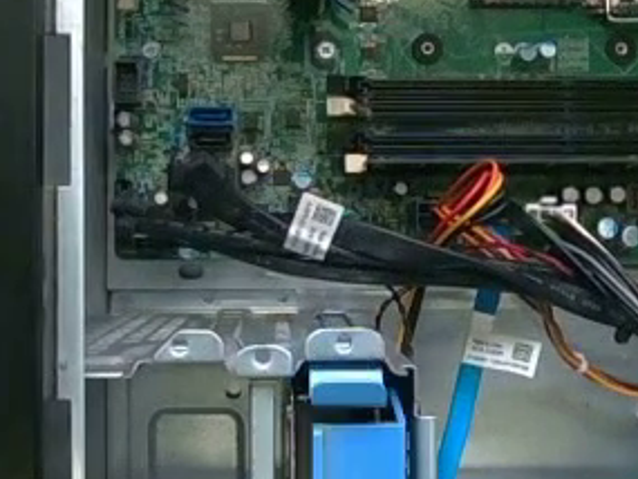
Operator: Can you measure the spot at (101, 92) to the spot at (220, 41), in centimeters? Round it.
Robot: distance from the spot at (101, 92) to the spot at (220, 41) is roughly 5 cm
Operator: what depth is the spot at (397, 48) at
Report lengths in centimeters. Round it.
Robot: The spot at (397, 48) sits 34 cm from the camera.
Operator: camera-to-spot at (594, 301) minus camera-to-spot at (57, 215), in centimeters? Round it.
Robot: Behind the spot at (57, 215), at a greater camera distance, sits the spot at (594, 301), by 10 cm.
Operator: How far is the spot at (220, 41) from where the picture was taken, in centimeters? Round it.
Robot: Measured from the camera, the spot at (220, 41) is 33 cm away.
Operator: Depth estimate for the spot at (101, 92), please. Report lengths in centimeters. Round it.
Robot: From the look of it, the spot at (101, 92) is 32 cm from the camera.
